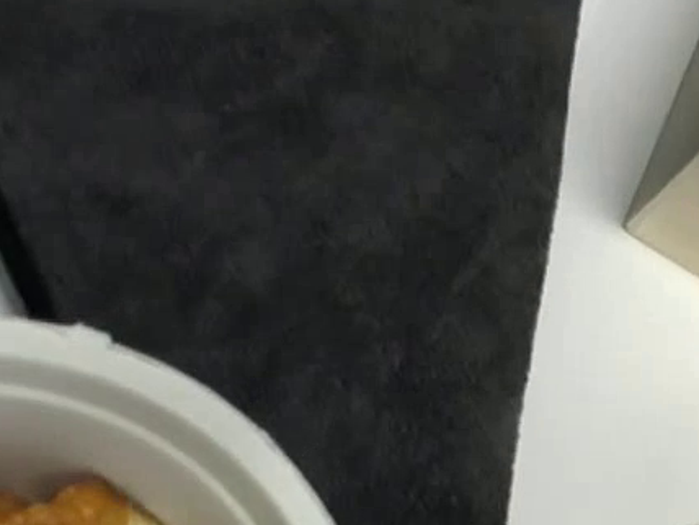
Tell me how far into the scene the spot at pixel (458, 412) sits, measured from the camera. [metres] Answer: 0.318m.
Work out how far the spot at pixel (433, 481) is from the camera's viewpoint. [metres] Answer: 0.308m.
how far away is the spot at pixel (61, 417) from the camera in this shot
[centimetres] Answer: 25.7cm.
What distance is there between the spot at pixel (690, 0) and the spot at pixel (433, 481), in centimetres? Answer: 22.6cm.
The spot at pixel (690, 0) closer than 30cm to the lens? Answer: No.
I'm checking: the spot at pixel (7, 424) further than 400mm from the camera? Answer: No.
